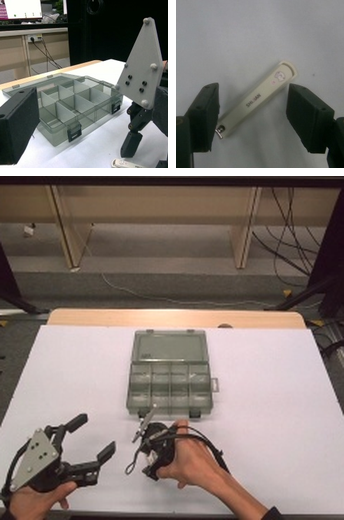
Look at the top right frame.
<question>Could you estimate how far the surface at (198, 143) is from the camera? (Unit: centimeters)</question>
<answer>6.5 cm or so.</answer>
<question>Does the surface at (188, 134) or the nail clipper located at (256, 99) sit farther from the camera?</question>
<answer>I think the nail clipper located at (256, 99).</answer>
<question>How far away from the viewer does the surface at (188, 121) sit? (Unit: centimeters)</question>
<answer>Approximately 6.1 cm.</answer>
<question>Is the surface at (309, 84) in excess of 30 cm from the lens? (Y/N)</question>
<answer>N</answer>
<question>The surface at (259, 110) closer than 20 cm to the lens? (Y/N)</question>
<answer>Y</answer>
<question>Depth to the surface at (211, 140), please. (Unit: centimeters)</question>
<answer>7.1 cm or so.</answer>
